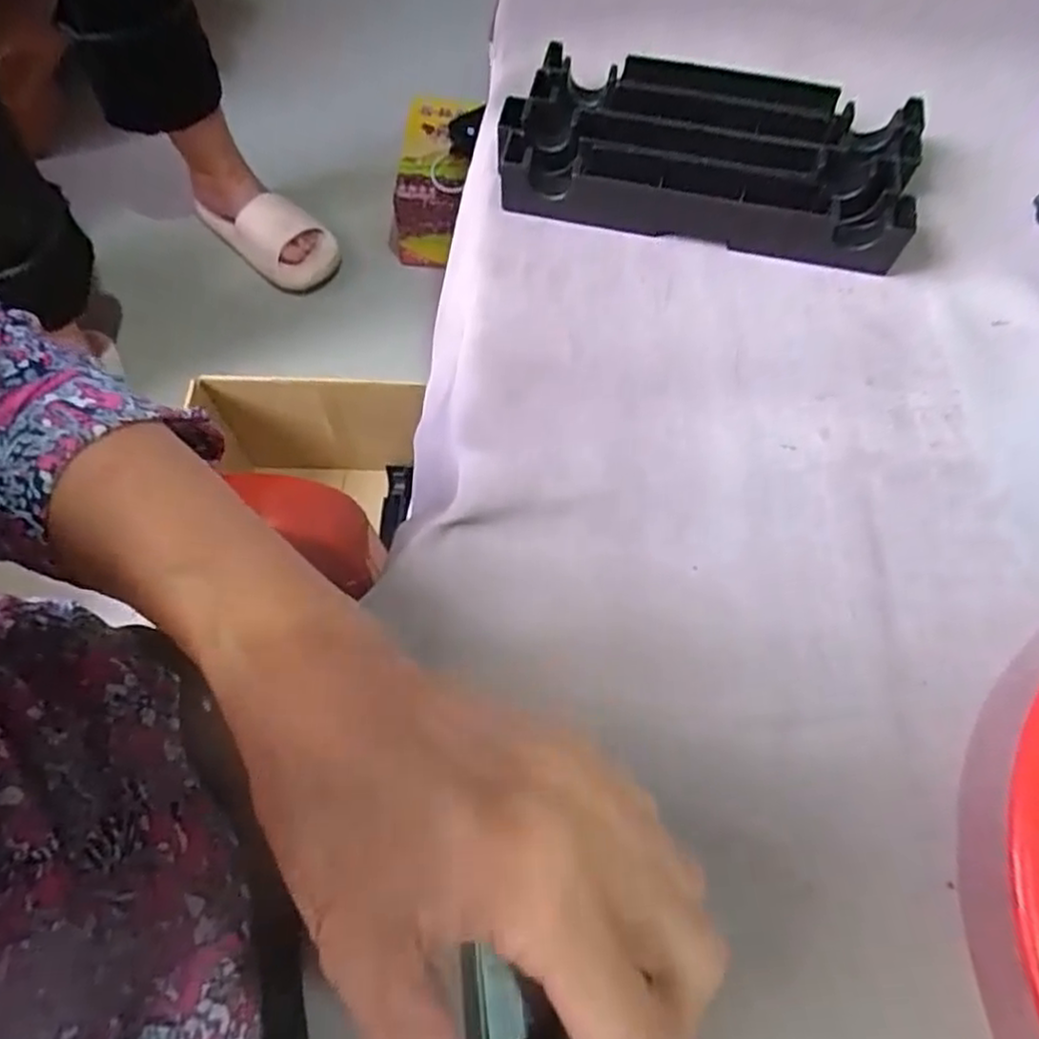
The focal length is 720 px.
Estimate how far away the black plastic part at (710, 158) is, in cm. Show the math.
Endpoints: (497, 132), (914, 198)
Actual size ≈ 21.7 cm
Size in pixels = √((914 − 497)² + (198 − 132)²) = 422 px
Distance = focal length × actual size ÷ size in pixels = 720 × 21.7 ÷ 422 = 37.0 cm
